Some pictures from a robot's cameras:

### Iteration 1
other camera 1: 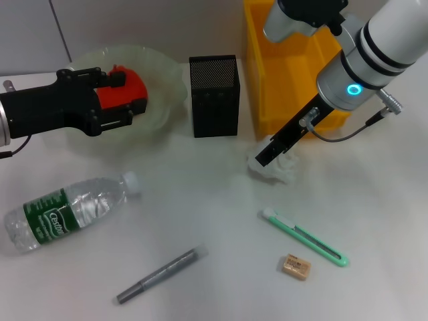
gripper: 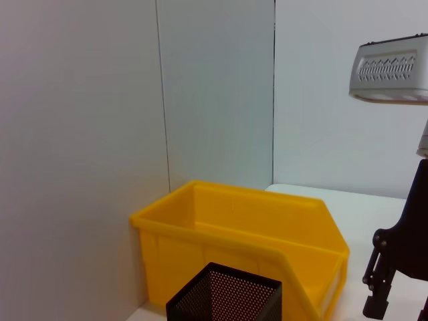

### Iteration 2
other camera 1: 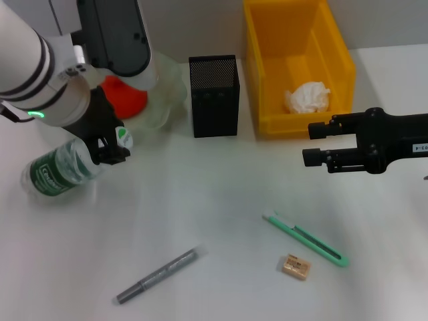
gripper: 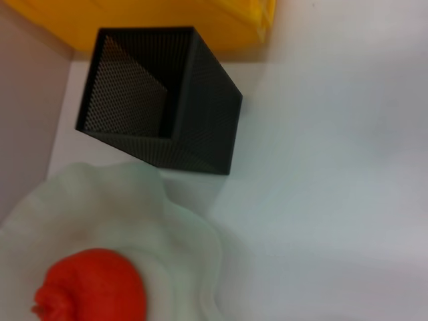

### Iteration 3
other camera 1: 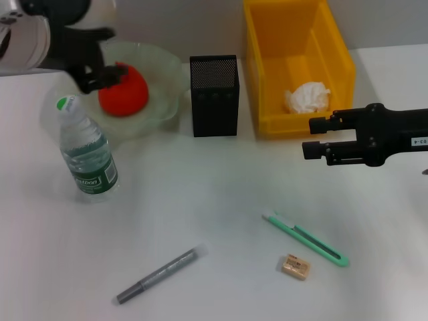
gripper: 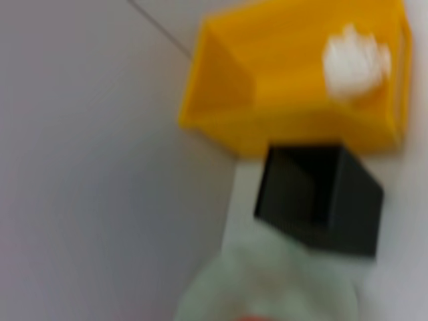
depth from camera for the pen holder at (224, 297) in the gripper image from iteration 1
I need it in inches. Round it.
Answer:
15 inches
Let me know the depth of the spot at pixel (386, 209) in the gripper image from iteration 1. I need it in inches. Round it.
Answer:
29 inches
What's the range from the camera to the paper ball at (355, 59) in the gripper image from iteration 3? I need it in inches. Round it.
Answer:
17 inches
